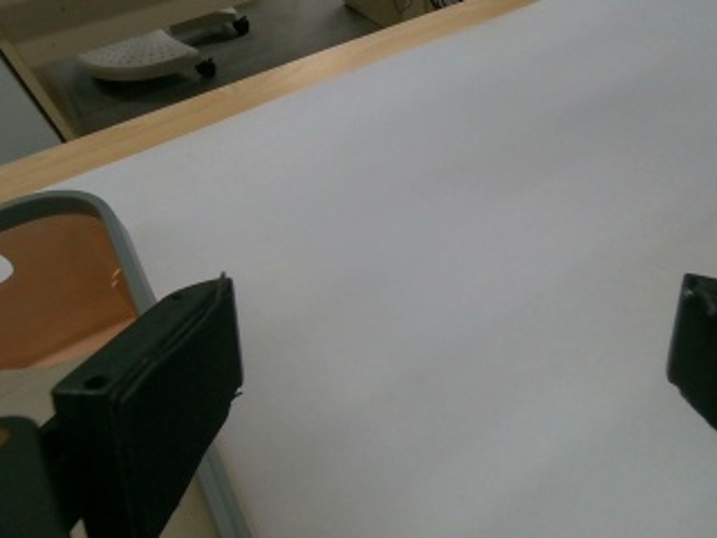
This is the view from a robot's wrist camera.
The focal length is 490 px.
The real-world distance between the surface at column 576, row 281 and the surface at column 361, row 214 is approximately 14.4 cm.
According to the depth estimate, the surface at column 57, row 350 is 28.4 cm from the camera.
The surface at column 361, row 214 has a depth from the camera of 33.1 cm.
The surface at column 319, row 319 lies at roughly 28.0 cm from the camera.
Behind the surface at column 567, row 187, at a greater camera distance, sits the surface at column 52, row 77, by 124.6 cm.
